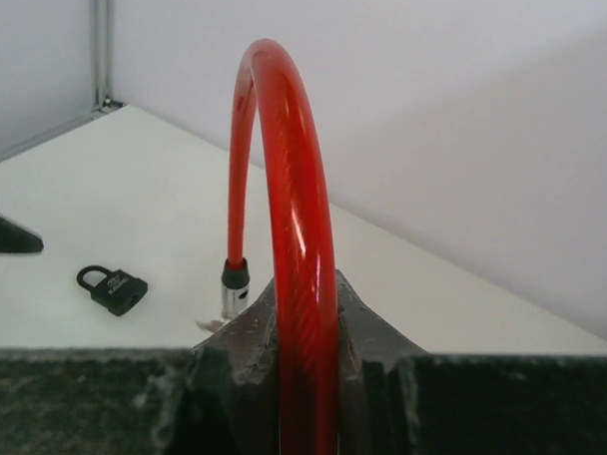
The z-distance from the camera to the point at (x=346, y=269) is 75.1 centimetres.
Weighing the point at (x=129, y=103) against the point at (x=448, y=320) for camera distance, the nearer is the point at (x=448, y=320).
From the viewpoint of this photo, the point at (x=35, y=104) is 80.8 centimetres away.
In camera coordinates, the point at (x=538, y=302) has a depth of 84.4 centimetres.
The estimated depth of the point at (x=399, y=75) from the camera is 71.4 centimetres.
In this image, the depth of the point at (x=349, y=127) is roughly 79.4 centimetres.
